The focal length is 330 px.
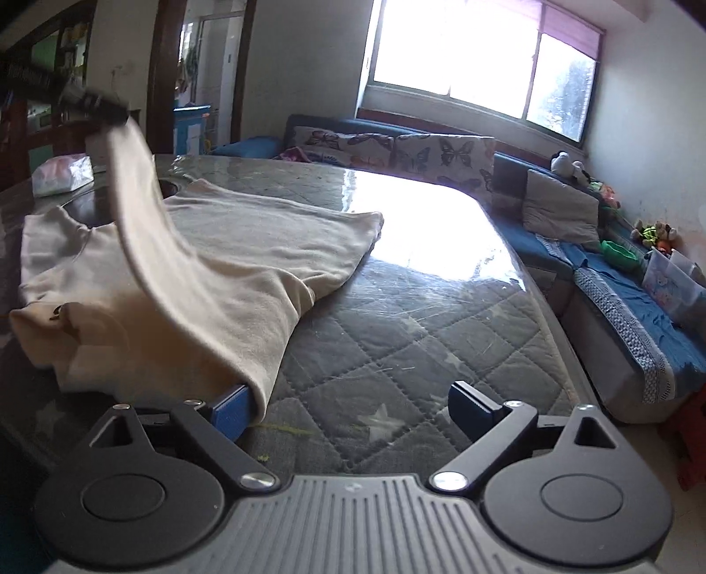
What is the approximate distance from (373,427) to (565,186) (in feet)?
7.202

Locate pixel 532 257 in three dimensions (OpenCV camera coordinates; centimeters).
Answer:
(85.0, -23.1, 138.6)

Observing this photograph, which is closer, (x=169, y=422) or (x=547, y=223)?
(x=169, y=422)

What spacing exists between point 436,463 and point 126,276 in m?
0.257

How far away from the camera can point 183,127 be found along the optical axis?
2.595 metres

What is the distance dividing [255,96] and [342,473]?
7.596 feet

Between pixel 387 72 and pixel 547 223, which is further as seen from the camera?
pixel 387 72

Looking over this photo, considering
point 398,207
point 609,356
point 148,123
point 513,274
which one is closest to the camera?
point 513,274

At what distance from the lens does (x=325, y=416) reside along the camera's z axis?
16.6 centimetres

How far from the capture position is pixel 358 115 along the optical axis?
2043mm

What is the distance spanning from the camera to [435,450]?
0.156 metres

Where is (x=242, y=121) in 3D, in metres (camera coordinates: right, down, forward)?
(-0.754, -1.257, 1.893)

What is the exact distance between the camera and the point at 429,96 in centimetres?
221.8

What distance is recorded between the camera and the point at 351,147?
68.41 inches

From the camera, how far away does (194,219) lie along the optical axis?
33.3 cm

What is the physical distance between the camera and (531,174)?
5.732 ft

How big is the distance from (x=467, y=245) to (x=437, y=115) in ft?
8.047

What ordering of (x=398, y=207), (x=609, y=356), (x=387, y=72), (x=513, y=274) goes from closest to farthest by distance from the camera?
(x=513, y=274)
(x=398, y=207)
(x=609, y=356)
(x=387, y=72)

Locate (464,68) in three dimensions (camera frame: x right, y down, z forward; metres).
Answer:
(0.936, -1.993, 2.113)

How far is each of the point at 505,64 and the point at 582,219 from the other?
1548 mm

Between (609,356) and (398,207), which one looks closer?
(398,207)

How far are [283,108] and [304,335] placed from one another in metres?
2.130

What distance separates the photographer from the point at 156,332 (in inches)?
6.77
